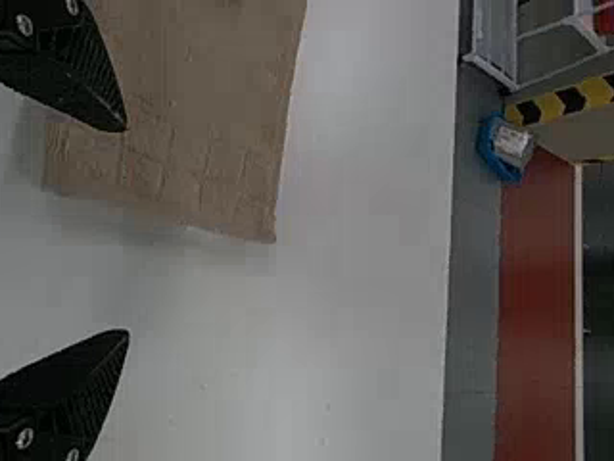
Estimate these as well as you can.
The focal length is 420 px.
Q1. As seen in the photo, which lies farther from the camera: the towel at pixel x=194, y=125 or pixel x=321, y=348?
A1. That would be pixel x=321, y=348.

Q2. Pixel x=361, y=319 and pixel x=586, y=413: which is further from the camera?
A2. That would be pixel x=586, y=413.

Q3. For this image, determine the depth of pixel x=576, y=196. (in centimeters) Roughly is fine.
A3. About 264 cm.

